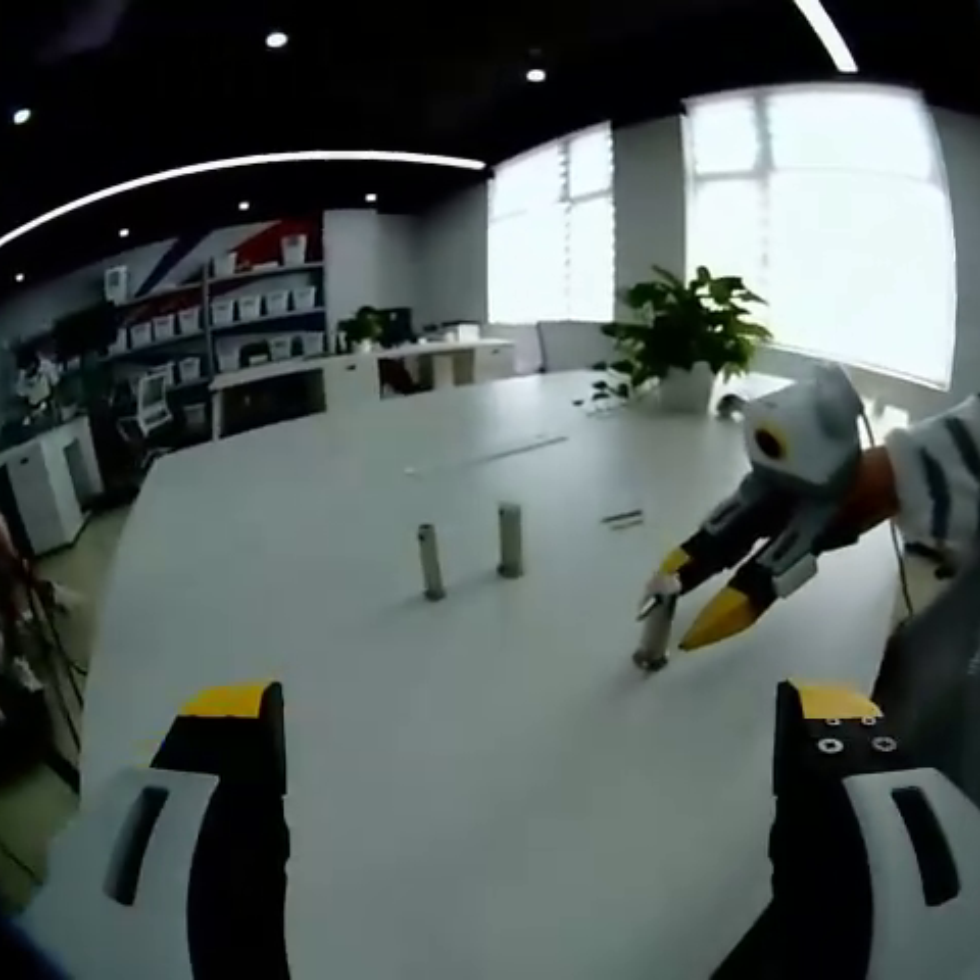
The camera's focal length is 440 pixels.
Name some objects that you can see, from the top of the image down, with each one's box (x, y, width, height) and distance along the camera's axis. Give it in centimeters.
- white storage bin: [282, 235, 24, 32], 389.0 cm
- green potted plant: [594, 265, 178, 147], 90.0 cm
- white storage bin: [292, 286, 24, 26], 417.9 cm
- white storage bin: [237, 294, 24, 27], 381.0 cm
- white storage bin: [210, 300, 27, 27], 363.9 cm
- green potted plant: [339, 306, 47, 43], 303.8 cm
- white storage bin: [300, 333, 25, 22], 444.3 cm
- white storage bin: [178, 357, 24, 27], 360.0 cm
- white cabinet: [323, 357, 57, 55], 272.8 cm

